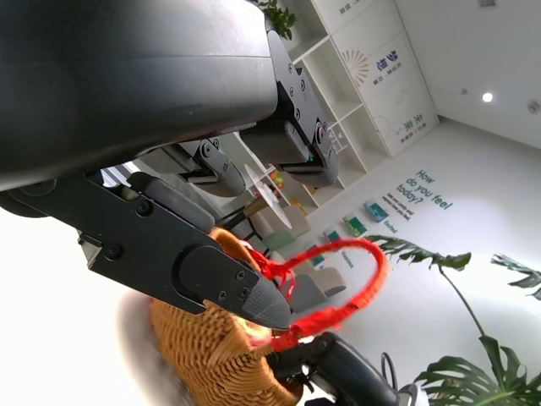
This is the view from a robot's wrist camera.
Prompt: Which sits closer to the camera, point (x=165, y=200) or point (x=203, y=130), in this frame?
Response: Point (x=203, y=130).

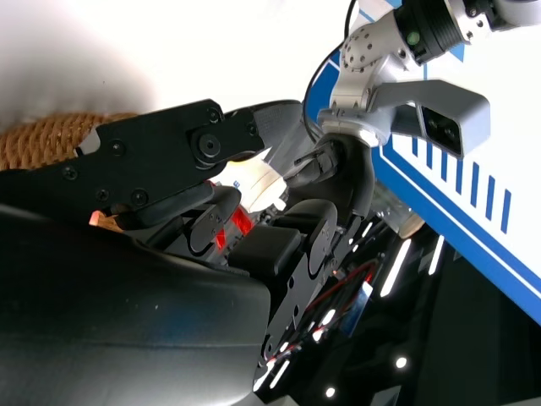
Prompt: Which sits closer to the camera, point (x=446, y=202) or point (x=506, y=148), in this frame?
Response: Point (x=506, y=148).

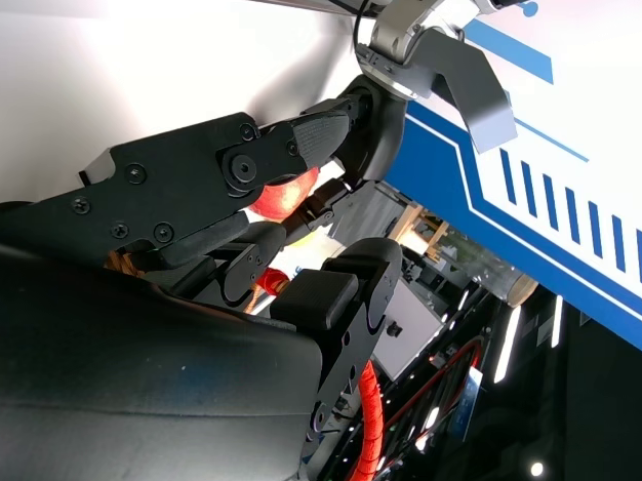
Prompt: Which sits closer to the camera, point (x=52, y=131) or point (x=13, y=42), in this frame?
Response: Point (x=13, y=42).

